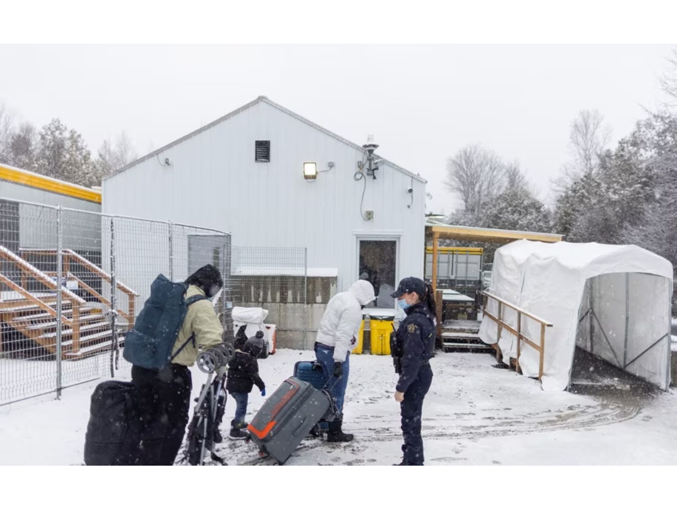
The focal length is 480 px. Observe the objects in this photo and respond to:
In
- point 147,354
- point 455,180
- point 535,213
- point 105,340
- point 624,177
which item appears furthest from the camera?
point 455,180

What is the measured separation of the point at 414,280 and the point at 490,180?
43.1 metres

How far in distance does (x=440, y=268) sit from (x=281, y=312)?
894 centimetres

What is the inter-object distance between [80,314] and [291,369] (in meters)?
3.83

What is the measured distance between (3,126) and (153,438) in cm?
2847

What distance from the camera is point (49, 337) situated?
7227 mm

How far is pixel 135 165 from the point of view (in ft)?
33.7

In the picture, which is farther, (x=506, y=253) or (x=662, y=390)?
(x=506, y=253)

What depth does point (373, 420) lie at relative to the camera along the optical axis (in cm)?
552

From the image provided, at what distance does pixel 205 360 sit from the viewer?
3.47m

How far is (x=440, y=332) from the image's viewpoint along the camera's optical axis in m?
9.99

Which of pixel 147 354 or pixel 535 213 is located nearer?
pixel 147 354

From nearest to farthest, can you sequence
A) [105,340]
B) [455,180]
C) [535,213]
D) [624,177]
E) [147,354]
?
[147,354] < [105,340] < [624,177] < [535,213] < [455,180]

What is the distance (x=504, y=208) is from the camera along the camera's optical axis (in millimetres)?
27781

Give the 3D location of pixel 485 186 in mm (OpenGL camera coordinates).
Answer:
(13706, 6314, -44312)

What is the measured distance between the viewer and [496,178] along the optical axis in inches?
1754

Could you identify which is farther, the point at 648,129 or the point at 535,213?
the point at 535,213

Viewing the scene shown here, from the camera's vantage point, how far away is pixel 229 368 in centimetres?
485

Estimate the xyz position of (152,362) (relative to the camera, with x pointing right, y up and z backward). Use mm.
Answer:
(-1348, -783, -3445)

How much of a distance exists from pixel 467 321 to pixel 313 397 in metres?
8.41

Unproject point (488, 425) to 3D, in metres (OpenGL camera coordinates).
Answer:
(1.72, -1.97, -5.47)

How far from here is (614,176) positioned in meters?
21.7

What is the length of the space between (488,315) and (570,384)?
3127 mm
